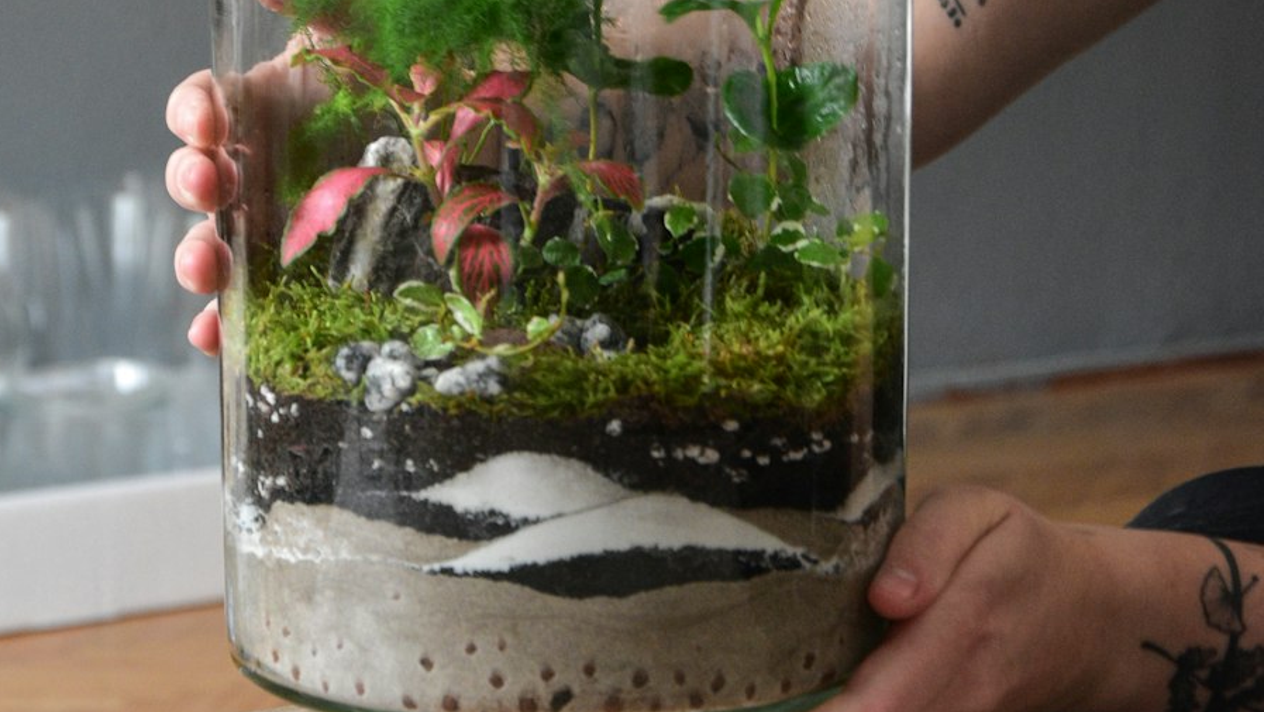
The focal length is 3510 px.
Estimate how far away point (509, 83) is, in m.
0.898
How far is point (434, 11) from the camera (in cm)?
90.2
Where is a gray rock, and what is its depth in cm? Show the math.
Pixel: (383, 226)
Opposite edges: (375, 292), (399, 138)
Size in pixels = √((399 − 375)² + (292 − 138)²) = 156 px
True size ≈ 4.0 cm
Depth = focal length × true size ÷ size in pixels = 3510 × 4.0 ÷ 156 = 90.0 cm
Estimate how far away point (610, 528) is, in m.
0.884
